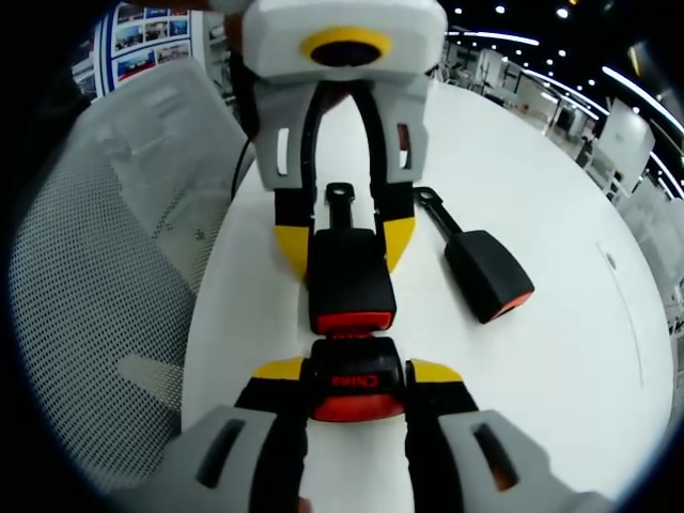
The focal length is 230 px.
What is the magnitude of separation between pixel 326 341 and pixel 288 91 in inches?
5.21

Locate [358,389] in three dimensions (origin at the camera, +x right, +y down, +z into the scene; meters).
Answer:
(0.004, 0.061, 0.097)

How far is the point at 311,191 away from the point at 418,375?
11.0 cm

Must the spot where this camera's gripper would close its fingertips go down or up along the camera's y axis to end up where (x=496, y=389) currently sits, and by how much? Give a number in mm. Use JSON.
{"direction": "down", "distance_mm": 29}

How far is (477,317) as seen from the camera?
0.493 feet

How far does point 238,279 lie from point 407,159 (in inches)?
5.78

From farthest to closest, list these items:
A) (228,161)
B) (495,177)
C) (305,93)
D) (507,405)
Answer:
(495,177) > (228,161) > (507,405) > (305,93)

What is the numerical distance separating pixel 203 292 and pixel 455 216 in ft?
0.812

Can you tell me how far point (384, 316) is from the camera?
0.122 meters

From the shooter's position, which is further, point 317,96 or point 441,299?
point 441,299

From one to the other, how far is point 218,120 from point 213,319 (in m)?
0.259

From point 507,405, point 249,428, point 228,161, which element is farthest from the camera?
point 228,161

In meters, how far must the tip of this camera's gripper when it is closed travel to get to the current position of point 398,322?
0.042

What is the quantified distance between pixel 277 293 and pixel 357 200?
0.400 feet

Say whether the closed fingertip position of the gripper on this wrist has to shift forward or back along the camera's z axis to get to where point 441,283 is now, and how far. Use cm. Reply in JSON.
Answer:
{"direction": "forward", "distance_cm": 4.2}

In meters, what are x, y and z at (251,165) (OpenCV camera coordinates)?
(-0.132, -0.131, 0.264)

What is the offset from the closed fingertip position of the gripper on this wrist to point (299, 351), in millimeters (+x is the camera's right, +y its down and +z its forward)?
(-36, -5, 8)

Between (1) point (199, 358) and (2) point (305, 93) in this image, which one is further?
(1) point (199, 358)

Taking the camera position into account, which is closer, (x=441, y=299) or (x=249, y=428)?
(x=249, y=428)

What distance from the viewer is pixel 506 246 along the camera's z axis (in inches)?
7.76

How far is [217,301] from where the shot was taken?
0.149m

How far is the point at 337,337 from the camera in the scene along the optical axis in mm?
121

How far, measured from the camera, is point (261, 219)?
7.89 inches

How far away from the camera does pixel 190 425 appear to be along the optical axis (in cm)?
9.2

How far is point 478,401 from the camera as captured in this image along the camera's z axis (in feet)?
0.372

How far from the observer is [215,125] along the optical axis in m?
0.221

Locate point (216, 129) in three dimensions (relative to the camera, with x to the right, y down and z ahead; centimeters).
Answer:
(-17.6, -17.6, 22.3)
